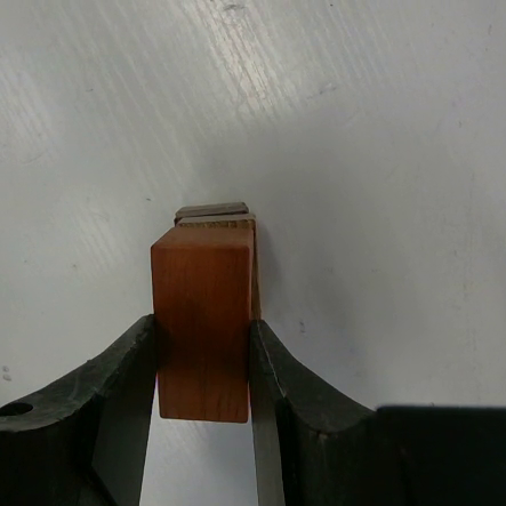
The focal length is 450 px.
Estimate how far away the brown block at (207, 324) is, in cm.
14.2
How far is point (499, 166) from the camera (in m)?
0.19
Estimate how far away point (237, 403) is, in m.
0.14
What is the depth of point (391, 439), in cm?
3.4
